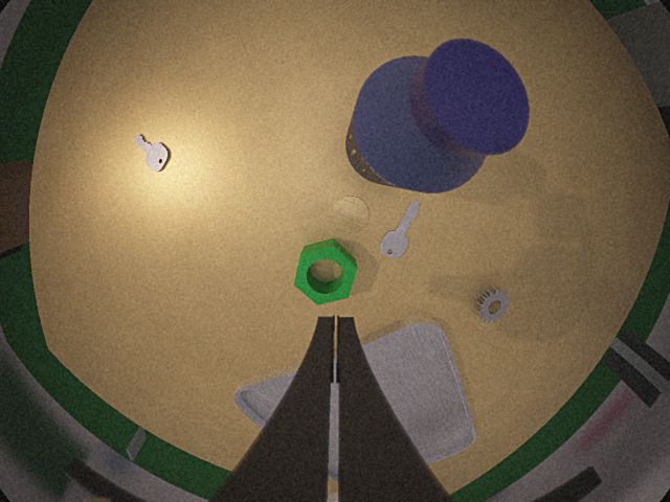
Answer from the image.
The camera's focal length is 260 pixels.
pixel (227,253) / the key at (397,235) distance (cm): 12.7
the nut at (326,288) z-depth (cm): 18.0
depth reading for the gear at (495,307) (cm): 19.4
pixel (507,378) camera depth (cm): 22.9
